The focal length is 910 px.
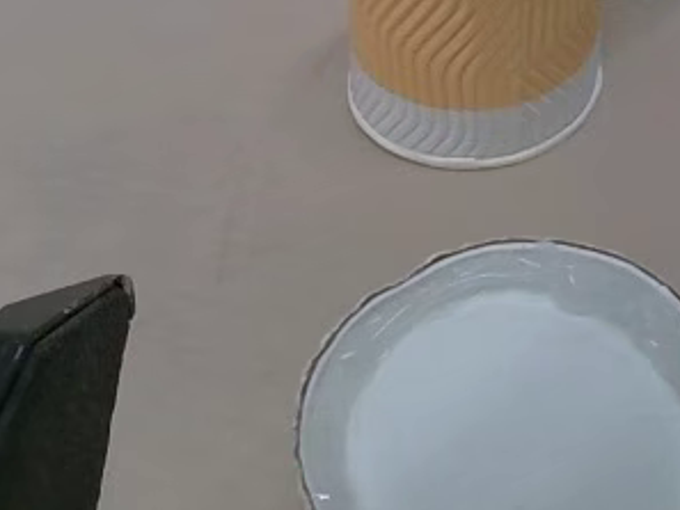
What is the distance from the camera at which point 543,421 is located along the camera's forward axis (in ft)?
0.351

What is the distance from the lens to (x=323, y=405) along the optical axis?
10.9 centimetres

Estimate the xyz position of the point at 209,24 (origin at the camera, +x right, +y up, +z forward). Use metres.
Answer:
(-0.042, 0.075, 0.295)

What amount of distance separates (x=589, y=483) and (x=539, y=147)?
14.9cm

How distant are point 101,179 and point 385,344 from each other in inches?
6.50

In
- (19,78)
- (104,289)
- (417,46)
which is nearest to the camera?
(104,289)

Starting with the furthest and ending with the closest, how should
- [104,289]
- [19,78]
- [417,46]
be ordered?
1. [19,78]
2. [417,46]
3. [104,289]

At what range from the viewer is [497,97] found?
0.225 meters

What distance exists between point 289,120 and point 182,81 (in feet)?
0.134

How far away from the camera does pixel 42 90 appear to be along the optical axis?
0.287 m

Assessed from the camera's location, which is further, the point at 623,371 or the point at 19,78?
the point at 19,78

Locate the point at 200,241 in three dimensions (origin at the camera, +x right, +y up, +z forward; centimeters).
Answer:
(-3.6, 0.4, 23.9)

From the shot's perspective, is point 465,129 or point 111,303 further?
point 465,129

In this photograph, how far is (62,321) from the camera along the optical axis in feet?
0.278

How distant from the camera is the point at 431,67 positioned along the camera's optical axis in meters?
0.221

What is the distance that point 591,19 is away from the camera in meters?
0.229

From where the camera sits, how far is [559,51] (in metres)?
0.222

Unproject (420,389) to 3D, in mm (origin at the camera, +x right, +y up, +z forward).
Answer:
(10, -16, 110)

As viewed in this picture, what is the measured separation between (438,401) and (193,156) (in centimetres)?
16.5

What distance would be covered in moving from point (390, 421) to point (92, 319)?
0.037 m

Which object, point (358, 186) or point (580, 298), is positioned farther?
point (358, 186)

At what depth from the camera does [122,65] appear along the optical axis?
0.289 m

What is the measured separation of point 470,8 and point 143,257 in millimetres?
104
